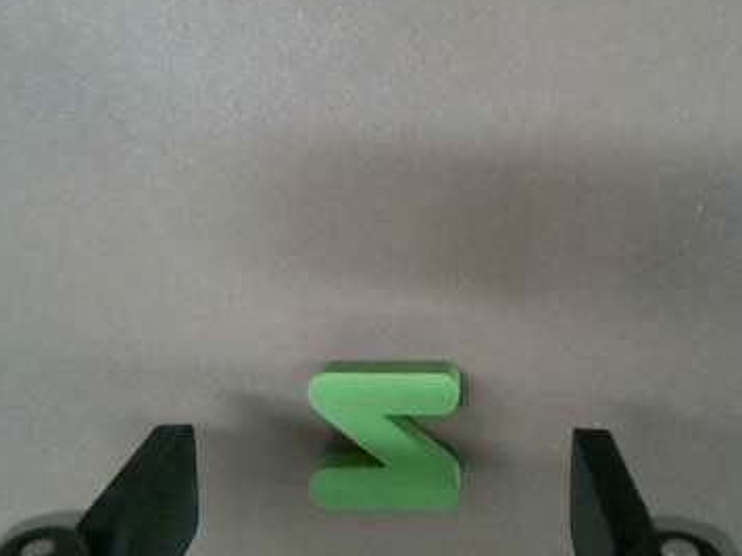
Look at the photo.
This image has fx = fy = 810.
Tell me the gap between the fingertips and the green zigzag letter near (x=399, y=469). 9mm
